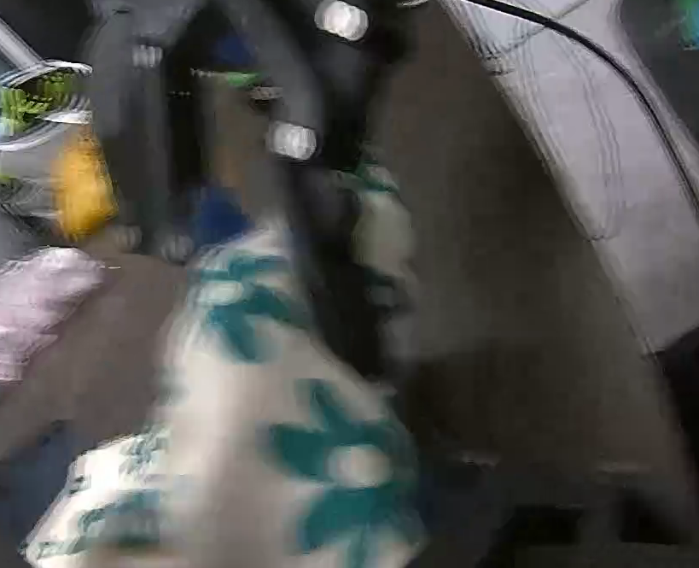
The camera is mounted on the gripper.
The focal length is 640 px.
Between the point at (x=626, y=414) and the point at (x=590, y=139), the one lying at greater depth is the point at (x=590, y=139).
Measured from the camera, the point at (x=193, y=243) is one hundred sixty millimetres away.
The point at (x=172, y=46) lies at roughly one hundred sixty-five millimetres from the camera.
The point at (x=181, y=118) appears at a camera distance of one hundred seventy-two millimetres.
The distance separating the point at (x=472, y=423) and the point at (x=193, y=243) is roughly one hundred millimetres.
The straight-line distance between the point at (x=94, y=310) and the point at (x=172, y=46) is four hundred thirty-one millimetres.
